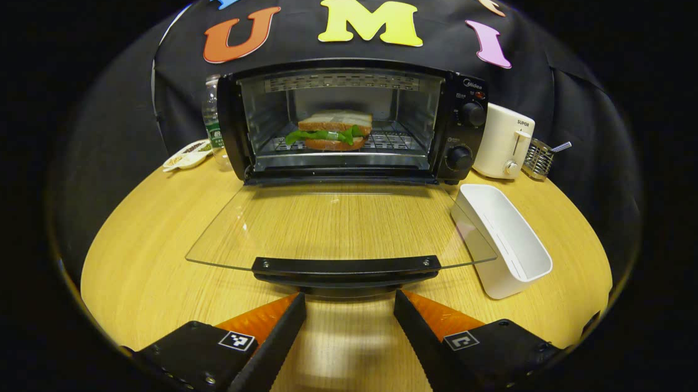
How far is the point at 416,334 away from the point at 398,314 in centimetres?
3.8

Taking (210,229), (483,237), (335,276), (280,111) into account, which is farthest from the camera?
(280,111)

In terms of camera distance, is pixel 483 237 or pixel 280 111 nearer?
pixel 483 237

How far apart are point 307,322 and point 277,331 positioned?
0.173ft

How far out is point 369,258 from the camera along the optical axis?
17.5 centimetres

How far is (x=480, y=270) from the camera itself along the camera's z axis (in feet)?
0.476

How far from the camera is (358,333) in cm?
11.4

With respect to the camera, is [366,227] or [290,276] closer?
[290,276]

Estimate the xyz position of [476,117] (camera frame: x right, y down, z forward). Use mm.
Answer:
(149, -110, 184)

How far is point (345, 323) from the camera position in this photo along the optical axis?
0.400ft

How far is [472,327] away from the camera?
0.224 feet

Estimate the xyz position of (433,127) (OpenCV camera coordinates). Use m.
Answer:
(0.106, -0.102, 0.225)

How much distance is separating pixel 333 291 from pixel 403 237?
10.3cm

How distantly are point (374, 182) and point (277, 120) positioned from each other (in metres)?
0.221

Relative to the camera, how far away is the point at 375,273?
0.122 metres

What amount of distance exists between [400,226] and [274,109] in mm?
301

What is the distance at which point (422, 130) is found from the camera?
0.265 meters

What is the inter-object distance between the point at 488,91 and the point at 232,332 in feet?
1.105

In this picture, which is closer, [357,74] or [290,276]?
[290,276]

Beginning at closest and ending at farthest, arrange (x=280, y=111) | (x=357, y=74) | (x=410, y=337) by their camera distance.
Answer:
(x=410, y=337)
(x=357, y=74)
(x=280, y=111)

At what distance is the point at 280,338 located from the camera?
0.249ft

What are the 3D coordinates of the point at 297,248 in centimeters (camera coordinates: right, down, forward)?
(-5.1, 5.8, 18.4)

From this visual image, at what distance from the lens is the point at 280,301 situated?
0.115 metres
